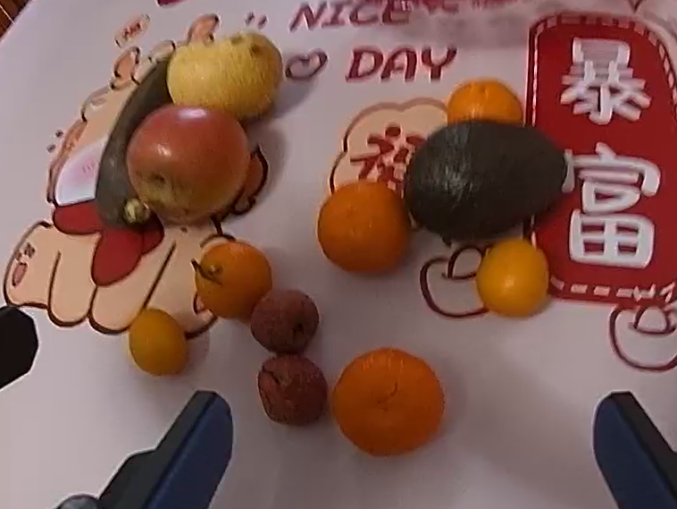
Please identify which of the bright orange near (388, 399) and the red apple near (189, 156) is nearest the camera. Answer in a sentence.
I'd say the bright orange.
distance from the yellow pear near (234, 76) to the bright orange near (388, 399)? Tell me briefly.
About 20.2 centimetres, straight-line.
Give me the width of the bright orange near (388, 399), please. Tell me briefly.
roughly 4.4 centimetres
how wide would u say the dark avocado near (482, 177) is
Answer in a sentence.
My estimate is 7.5 centimetres.
